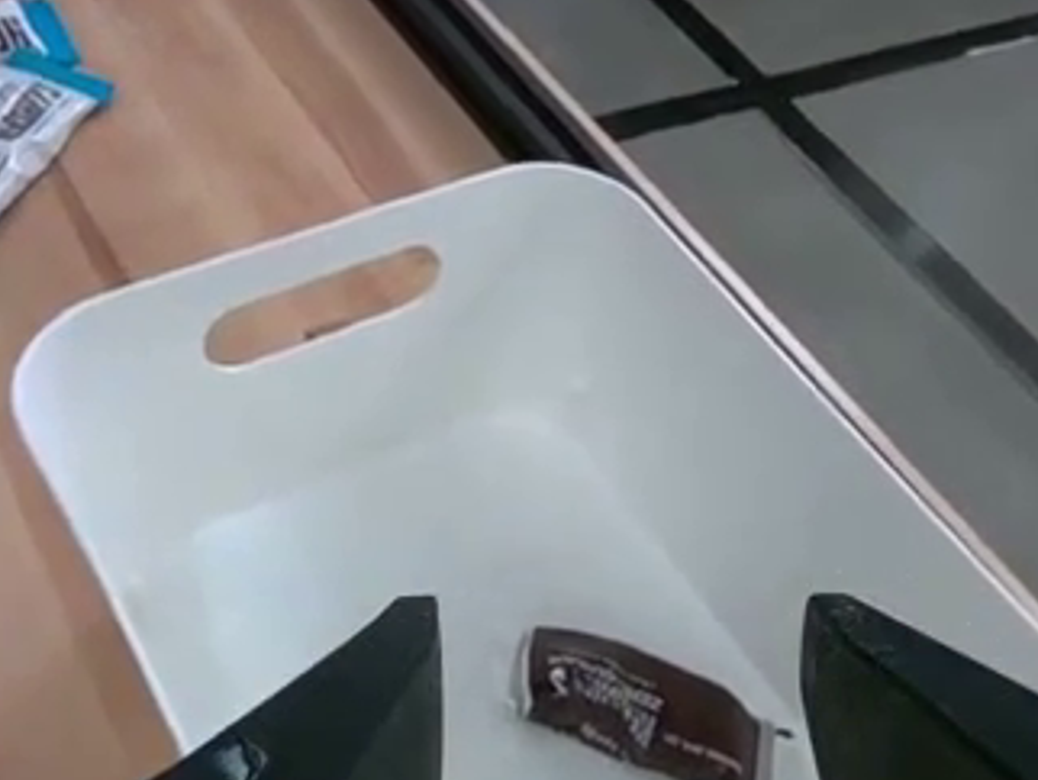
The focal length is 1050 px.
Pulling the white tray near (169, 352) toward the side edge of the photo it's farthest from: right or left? right
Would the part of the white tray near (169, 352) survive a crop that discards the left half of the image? no
